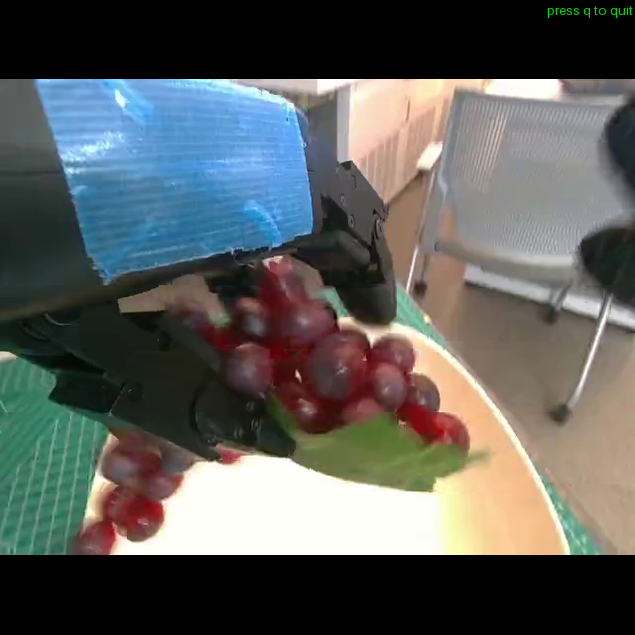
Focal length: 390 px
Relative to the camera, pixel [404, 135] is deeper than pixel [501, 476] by 71.8in.
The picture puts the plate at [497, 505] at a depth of 9.0in.
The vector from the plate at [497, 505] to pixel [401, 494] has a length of 2.3in.
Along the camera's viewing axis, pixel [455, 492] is 9.8in out.
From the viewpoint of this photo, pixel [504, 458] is 9.0in away.
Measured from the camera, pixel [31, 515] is 9.7in away.
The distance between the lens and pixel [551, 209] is 35.0in.
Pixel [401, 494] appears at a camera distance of 10.0in.
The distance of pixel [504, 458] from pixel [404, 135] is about 84.3in.
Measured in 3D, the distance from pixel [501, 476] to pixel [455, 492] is 1.3in.
